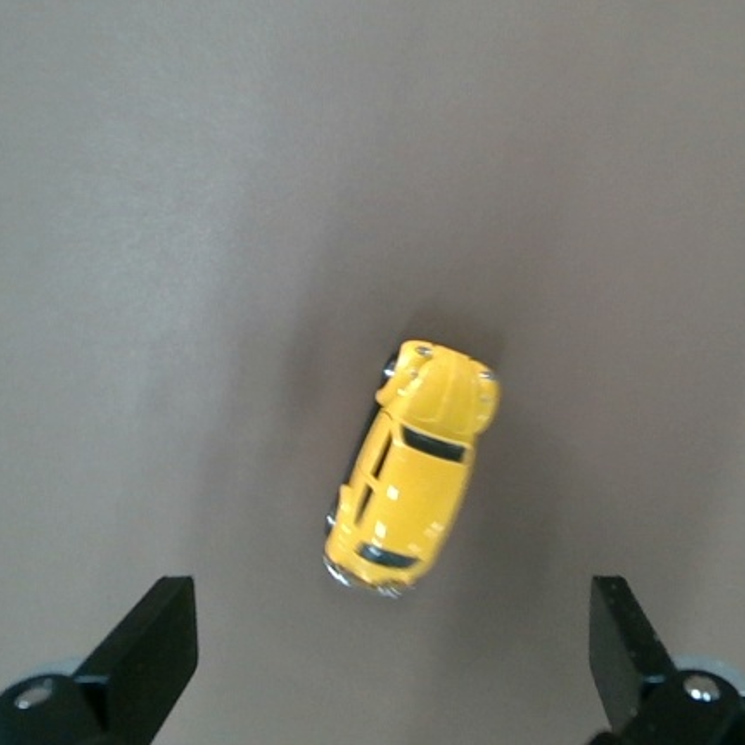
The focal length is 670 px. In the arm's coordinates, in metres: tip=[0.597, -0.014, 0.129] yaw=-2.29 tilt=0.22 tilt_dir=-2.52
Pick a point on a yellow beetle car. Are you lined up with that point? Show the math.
Yellow beetle car: pixel (388, 524)
Spot straight below the gripper: (350, 441)
Gap right in the image ≈ 0.011 m
Gap up in the image ≈ -0.026 m
Image right, in the arm's axes = (cos(yaw), sin(yaw)) = (cos(-2.29), sin(-2.29)) = (-0.659, -0.752)
Image up, in the arm's axes = (-sin(yaw), cos(yaw)) = (0.752, -0.659)
Move = gap right × image right + gap up × image up = 0.011 × (-0.659, -0.752) + (-0.026) × (0.752, -0.659) = (-0.027, 0.009) m
Goal = tip + move = (0.597, -0.014) + (-0.027, 0.009) = (0.570, -0.005) m
Distance to move = √((-0.027)² + 0.009²) = 0.028 m
Lined up (within 0.02 m)? 0.028 ≥ 0.02, so no
